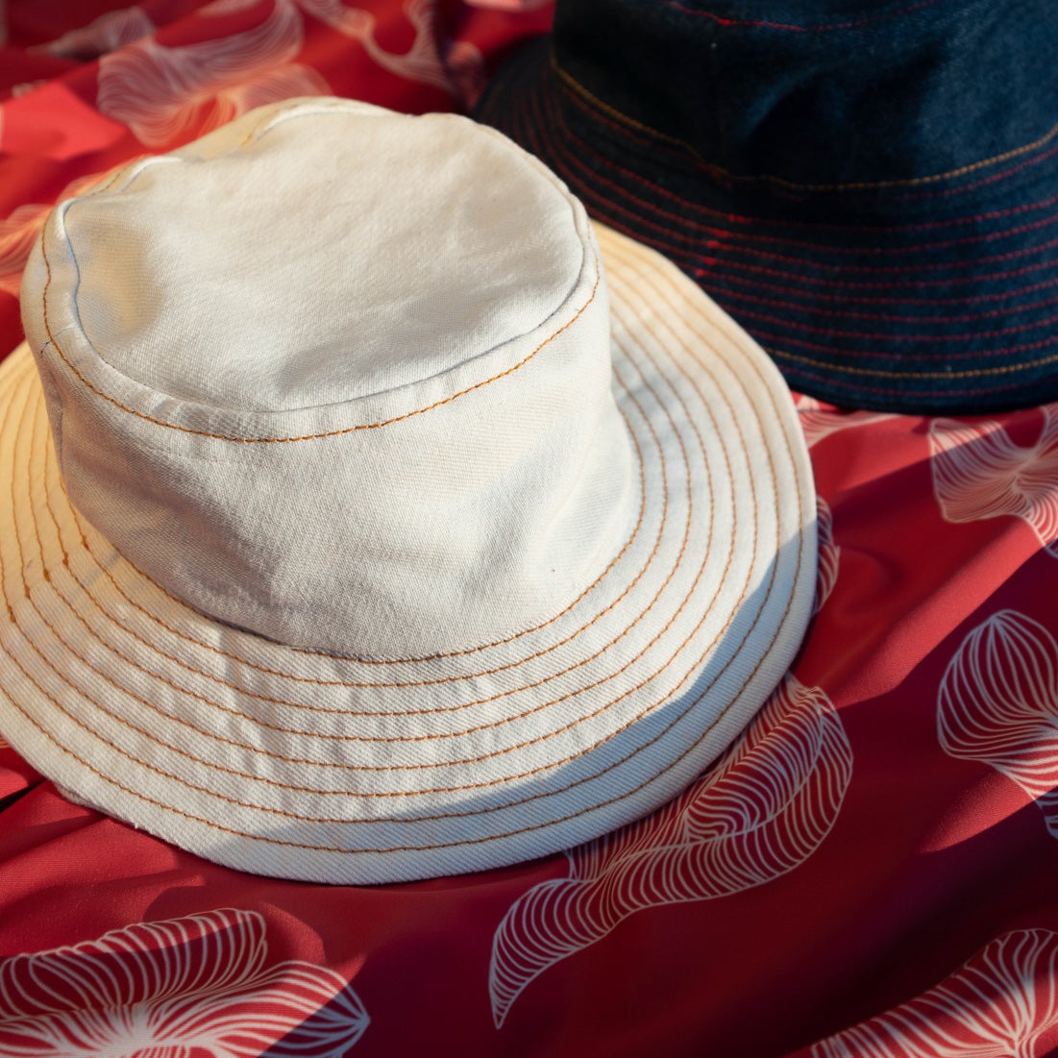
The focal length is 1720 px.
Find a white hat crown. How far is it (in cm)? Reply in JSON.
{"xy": [341, 377], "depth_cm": 47.2}
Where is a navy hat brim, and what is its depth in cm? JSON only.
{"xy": [910, 251], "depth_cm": 64.5}
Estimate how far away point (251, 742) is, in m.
0.500
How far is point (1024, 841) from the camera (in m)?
0.512
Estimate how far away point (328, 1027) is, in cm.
48.2
